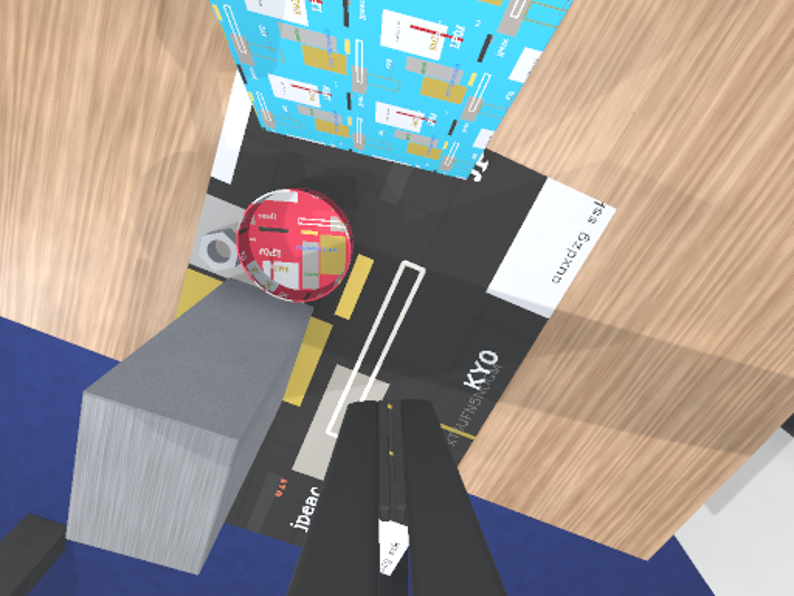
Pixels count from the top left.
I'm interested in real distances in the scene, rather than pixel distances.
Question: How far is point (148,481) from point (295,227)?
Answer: 6.8 inches

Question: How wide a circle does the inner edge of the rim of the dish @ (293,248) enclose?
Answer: 2.9 inches

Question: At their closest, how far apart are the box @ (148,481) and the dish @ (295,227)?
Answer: 0.3 inches

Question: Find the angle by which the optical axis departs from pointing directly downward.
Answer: 21 deg

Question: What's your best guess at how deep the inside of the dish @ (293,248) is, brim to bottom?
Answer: 0.7 inches

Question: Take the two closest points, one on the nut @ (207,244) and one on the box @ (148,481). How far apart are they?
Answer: 0.4 inches

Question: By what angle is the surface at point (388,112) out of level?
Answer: 59 deg

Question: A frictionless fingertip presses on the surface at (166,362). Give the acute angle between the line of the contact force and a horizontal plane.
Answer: 0 deg

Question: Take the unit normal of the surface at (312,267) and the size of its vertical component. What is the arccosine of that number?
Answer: 0 deg

